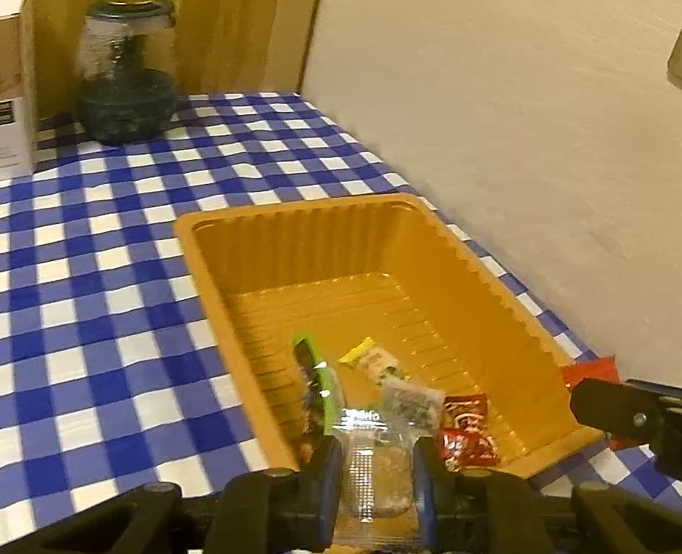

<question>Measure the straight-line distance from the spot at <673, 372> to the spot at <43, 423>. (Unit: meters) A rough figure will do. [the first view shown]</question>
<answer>Around 0.47 meters</answer>
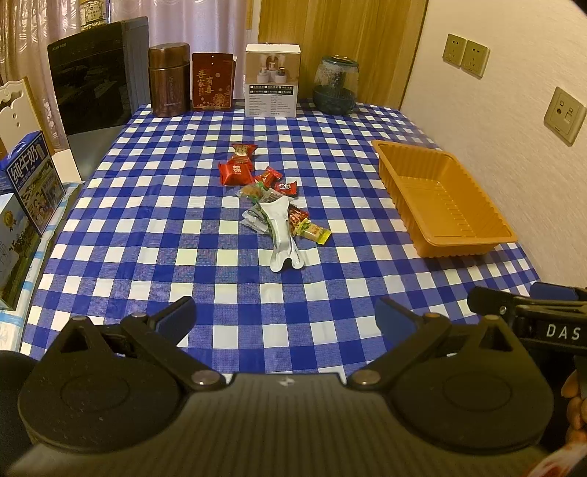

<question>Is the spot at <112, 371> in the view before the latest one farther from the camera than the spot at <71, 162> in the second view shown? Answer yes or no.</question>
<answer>No</answer>
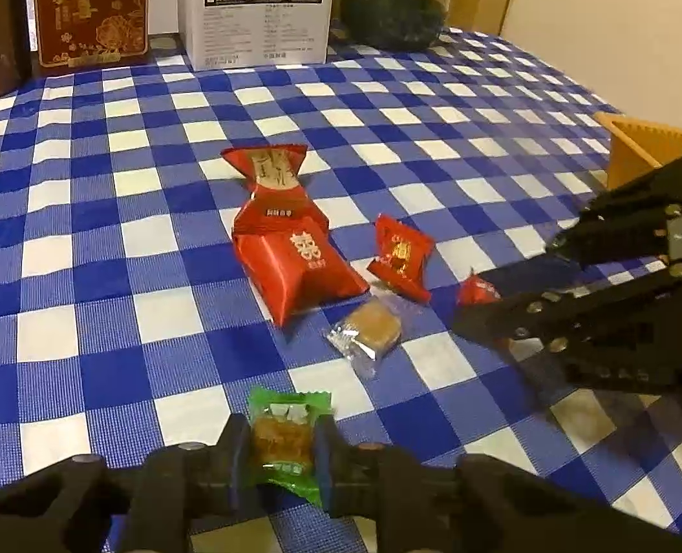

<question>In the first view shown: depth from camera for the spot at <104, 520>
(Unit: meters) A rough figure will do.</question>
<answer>Around 0.08 meters</answer>
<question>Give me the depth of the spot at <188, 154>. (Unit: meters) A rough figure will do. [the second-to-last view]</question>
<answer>Around 0.52 meters</answer>
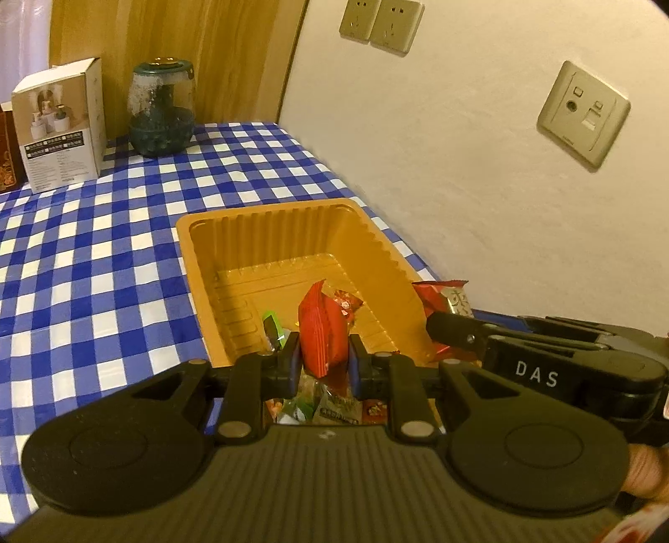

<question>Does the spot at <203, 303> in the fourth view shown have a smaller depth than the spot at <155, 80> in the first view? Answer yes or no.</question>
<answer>Yes</answer>
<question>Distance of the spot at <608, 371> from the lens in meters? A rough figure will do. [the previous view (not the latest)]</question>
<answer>Around 0.14 meters</answer>
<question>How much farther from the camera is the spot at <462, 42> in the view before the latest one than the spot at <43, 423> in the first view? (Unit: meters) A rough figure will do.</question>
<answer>0.31 meters</answer>
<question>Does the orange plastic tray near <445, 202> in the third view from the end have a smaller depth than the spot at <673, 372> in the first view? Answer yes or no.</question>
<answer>No</answer>
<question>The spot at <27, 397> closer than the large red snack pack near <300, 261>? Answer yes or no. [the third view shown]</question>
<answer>Yes</answer>
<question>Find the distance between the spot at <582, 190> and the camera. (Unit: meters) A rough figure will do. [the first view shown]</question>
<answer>Around 0.43 meters</answer>
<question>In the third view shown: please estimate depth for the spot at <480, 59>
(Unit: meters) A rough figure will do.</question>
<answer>Around 0.57 meters</answer>
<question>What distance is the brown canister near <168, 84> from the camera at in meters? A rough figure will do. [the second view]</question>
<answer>Around 0.58 meters</answer>
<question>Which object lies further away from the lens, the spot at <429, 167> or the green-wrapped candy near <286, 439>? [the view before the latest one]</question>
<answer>The spot at <429, 167></answer>
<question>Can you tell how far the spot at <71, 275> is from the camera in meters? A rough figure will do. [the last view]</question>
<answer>Around 0.27 meters</answer>
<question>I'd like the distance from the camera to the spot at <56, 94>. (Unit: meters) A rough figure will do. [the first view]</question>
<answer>Around 0.60 meters</answer>
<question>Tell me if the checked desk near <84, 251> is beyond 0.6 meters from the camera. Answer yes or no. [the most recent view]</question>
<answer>No</answer>
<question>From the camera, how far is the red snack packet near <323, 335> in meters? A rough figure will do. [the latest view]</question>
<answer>Around 0.13 meters</answer>
